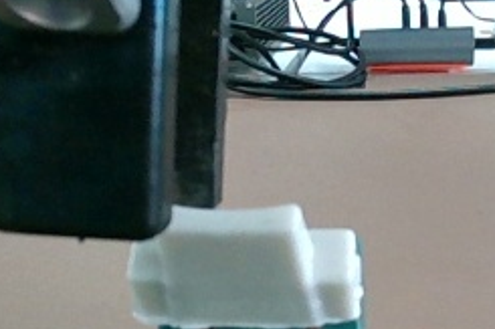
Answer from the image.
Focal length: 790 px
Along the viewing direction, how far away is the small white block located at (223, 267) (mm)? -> It's 144 mm away.
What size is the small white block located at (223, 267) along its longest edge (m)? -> It measures roughly 0.045 m.
